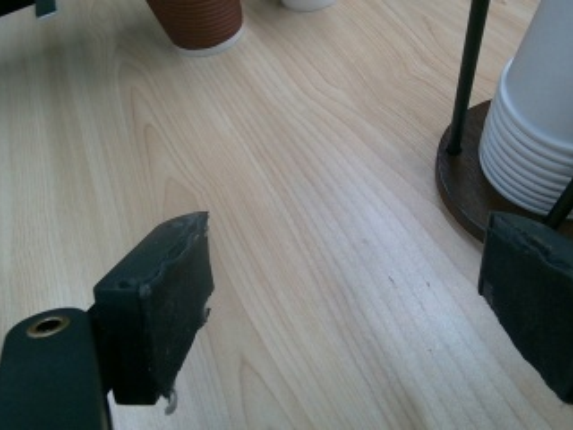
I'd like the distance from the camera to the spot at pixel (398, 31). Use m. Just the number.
0.292
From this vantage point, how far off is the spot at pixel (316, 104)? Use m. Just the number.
0.265
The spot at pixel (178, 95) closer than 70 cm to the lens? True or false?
true
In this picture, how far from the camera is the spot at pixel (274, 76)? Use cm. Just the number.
28.9
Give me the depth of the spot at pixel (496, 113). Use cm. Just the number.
17.2
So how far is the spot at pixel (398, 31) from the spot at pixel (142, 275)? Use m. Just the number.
0.290
